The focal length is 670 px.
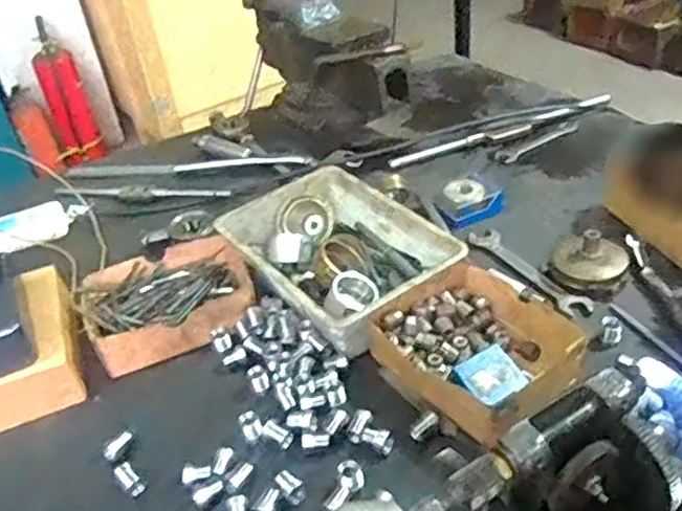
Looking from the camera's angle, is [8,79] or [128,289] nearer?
[128,289]

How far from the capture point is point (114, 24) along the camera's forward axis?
2154mm

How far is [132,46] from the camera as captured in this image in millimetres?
2166

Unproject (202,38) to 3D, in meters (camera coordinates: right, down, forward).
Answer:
(-0.465, -0.730, 2.235)

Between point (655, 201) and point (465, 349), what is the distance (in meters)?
0.352

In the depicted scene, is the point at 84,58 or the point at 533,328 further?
the point at 84,58

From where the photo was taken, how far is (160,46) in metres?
2.199

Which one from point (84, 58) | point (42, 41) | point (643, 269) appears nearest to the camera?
point (643, 269)

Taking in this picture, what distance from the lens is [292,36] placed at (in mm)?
1094

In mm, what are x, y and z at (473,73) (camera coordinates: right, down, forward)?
(251, -345, 1264)

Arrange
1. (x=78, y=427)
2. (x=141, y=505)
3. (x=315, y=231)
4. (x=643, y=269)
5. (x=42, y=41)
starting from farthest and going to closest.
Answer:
(x=42, y=41)
(x=315, y=231)
(x=643, y=269)
(x=78, y=427)
(x=141, y=505)

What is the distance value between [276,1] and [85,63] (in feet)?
5.121

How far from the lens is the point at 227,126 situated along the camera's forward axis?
3.546 ft

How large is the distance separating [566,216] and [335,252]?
0.312 m

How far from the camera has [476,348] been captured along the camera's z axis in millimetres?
642

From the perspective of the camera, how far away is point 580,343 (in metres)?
0.576

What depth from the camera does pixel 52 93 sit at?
2.281m

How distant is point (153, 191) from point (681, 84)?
7.564 ft

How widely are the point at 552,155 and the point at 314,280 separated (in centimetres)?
44.5

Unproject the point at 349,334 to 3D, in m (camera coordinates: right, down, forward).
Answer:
(0.008, 0.078, 0.653)

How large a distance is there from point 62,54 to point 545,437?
2.359 m

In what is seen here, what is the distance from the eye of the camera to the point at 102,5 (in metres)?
2.152
